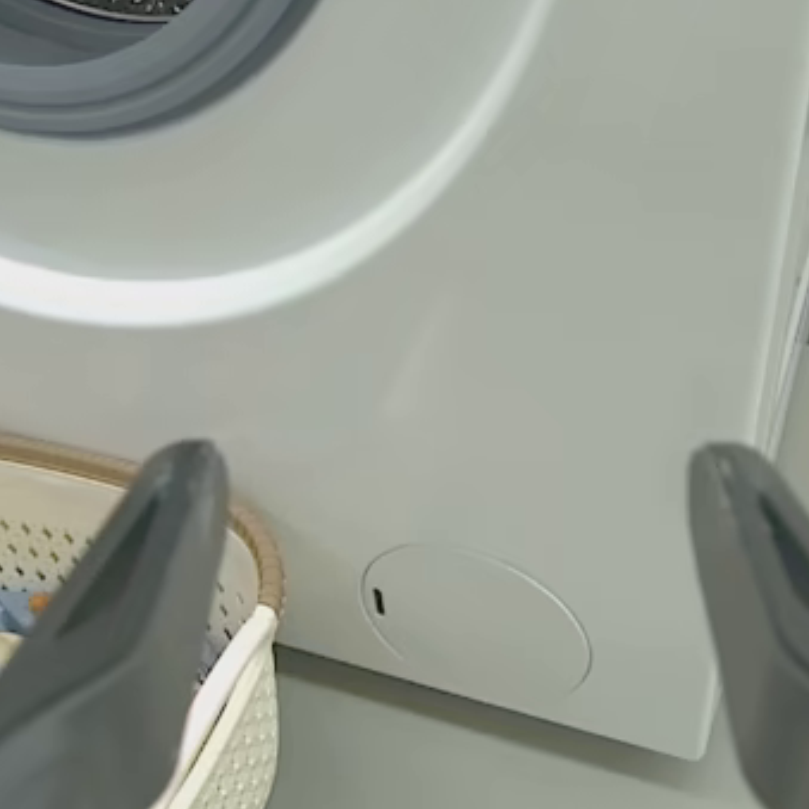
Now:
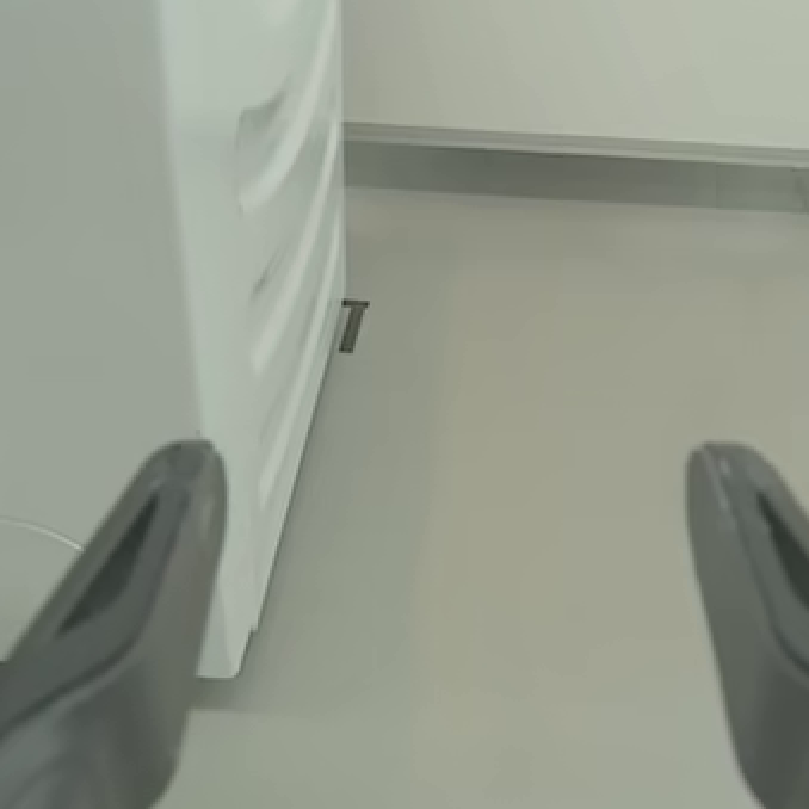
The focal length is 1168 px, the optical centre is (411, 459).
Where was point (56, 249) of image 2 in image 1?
[604, 252]
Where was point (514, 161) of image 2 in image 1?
out of view
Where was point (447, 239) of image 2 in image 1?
out of view
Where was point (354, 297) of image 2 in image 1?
out of view
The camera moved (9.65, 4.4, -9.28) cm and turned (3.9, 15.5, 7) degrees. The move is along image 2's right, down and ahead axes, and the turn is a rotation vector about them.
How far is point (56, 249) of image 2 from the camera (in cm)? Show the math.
Same point in image 1: (604, 252)
Lens distortion: small
With the camera's turn undone = (604, 252) rotated by (-3.9, -15.5, -7) degrees = (265, 332)
Shift in x = 265 - 56 = 209 px
Pixels from centre = 265 - 411 = -146 px
Depth = (focal length * move right - pixels from centre * move ahead) / shift = (1168 * 9.65 - (-146) * (-9.28)) / 209 = (11271.2 - 1354.88) / 209 = 9916.32 / 209 = 47.4 cm
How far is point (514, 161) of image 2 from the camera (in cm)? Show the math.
Same point in image 1: out of view, so can't triangulate
Estimated depth: about 124.4 cm
